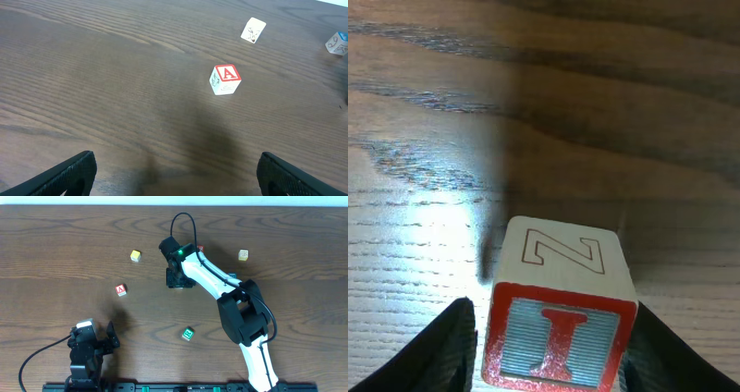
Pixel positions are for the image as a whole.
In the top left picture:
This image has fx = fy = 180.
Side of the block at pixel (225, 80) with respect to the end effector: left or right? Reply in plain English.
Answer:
Aligning the TCP with the block at pixel (225, 80) requires a shift to the right.
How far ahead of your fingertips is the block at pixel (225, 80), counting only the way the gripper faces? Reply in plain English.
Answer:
Along the tool axis, the block at pixel (225, 80) sits beyond the tool tip by 0.147 m.
